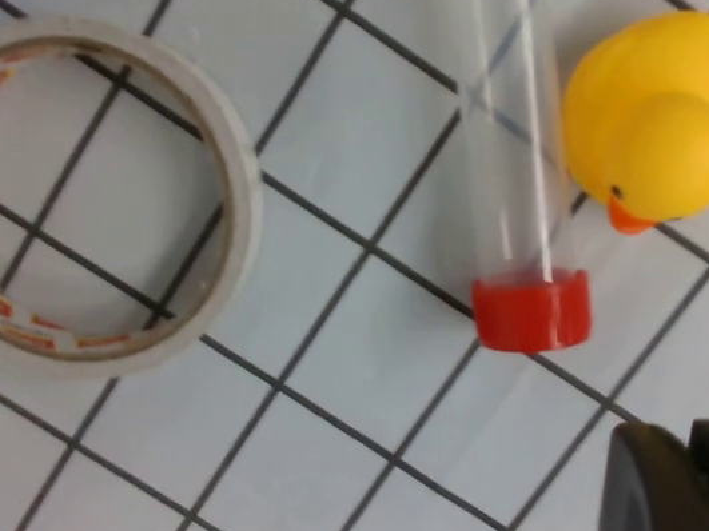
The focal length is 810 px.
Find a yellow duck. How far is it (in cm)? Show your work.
Pixel: (661, 102)
Edge pixels: (634, 25), (694, 214)
Span in pixels = √((694 - 634)² + (214 - 25)²) = 198 px
Physical span ≈ 4.7 cm
Distance from the camera = focal length × physical span / span in pixels = 810 × 4.7 / 198 = 19.2 cm
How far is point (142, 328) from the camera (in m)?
0.224
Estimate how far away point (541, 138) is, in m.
0.196
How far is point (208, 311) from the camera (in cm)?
20.6
